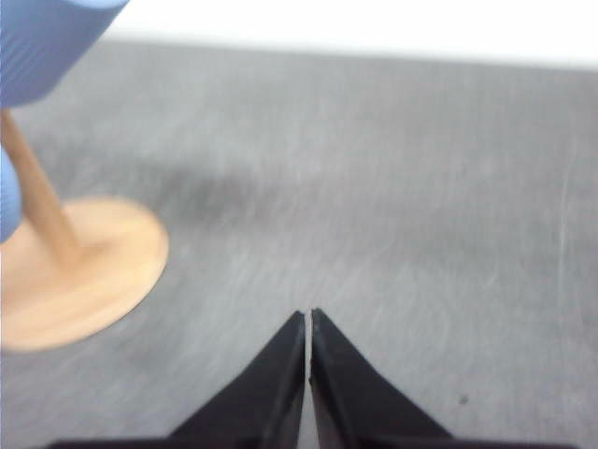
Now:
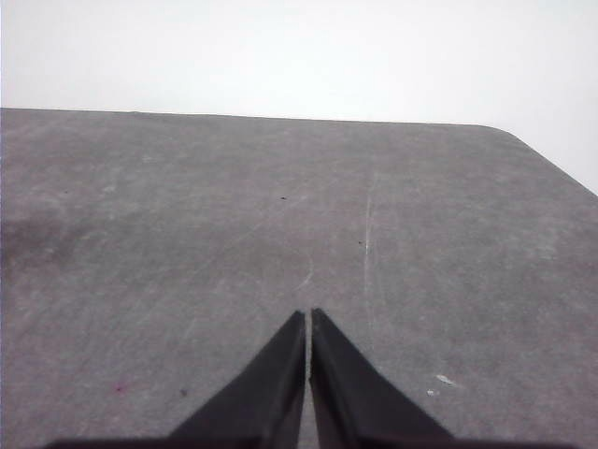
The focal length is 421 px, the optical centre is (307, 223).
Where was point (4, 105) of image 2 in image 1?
[191, 40]
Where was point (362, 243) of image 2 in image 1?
[556, 240]
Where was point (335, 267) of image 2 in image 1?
[525, 267]
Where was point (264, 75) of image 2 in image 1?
[450, 11]
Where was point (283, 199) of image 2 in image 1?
[464, 173]
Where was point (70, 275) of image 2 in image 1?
[271, 240]
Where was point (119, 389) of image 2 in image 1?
hidden
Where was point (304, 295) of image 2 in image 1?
[490, 296]
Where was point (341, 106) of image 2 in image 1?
[536, 48]
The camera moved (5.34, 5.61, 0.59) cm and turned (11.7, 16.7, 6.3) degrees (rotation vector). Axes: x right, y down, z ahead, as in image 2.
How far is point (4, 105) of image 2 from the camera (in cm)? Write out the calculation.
Match in image 1: (191, 40)
Lens distortion: small
Without the rotation = (191, 40) rotated by (-11.7, -16.7, -6.3) degrees = (39, 139)
Shift in x = 39 − 4 = 35 px
Pixels from centre = 39 − 307 = -268 px
Depth = (focal length × move right − pixels from centre × move ahead) ÷ shift = (421 × 5.34 − (-268) × 0.59) ÷ 35 = (2248.14 − (-158.12)) ÷ 35 = 2406.26 ÷ 35 = 68.8 cm
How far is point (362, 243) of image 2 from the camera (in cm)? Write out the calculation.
Match in image 1: (556, 240)
Lens distortion: small
Without the rotation = (556, 240) rotated by (-11.7, -16.7, -6.3) degrees = (419, 302)
Shift in y = 302 − 243 = 59 px
Pixels from centre = 302 − 223 = 79 px
Depth = (focal length × move down − pixels from centre × move ahead) ÷ shift = (421 × 5.61 − 79 × 0.59) ÷ 59 = (2361.81 − 46.61) ÷ 59 = 2315.2 ÷ 59 = 39.2 cm
